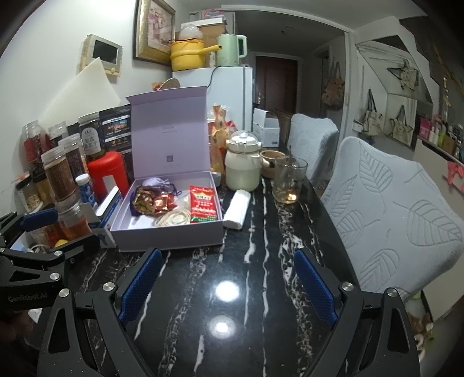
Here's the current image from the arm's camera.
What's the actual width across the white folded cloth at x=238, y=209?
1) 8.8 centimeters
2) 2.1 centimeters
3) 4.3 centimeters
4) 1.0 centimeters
3
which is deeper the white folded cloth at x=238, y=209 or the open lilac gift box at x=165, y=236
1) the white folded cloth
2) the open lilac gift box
1
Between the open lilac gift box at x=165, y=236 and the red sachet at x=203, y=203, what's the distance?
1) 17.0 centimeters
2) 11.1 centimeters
2
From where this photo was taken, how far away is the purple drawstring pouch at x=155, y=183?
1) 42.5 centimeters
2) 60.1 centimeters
1
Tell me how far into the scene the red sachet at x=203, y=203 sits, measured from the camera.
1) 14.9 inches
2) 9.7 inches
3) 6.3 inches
1
